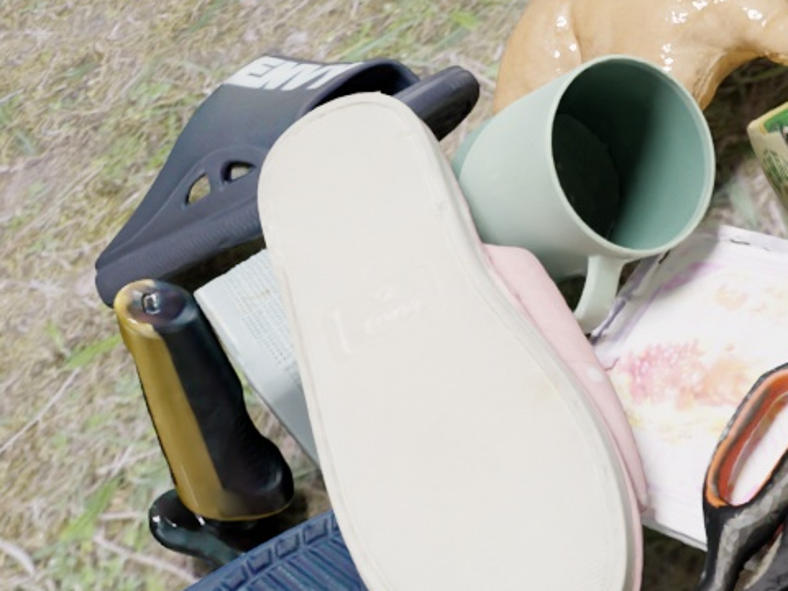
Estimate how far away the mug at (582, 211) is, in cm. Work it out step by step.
Edges: (667, 73), (496, 245)
Real span across the line of sight ~ 10.5 cm
Span in pixels = sqrt((667 - 496)**2 + (245 - 73)**2) = 243 px
Focal length ~ 1510 px
Distance = focal length * real span / span in pixels = 1510 * 10.5 / 243 = 65.2 cm
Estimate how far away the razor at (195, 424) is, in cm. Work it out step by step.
Edges: (115, 295), (255, 547)
Real span across the line of sight ~ 12.5 cm
Span in pixels = sqrt((255 - 115)**2 + (547 - 295)**2) = 288 px
Distance = focal length * real span / span in pixels = 1510 * 12.5 / 288 = 65.5 cm
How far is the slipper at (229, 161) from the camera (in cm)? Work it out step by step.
Edges: (98, 294), (469, 71)
Real span across the line of sight ~ 22.0 cm
Span in pixels = sqrt((469 - 98)**2 + (294 - 71)**2) = 433 px
Distance = focal length * real span / span in pixels = 1510 * 22.0 / 433 = 76.7 cm
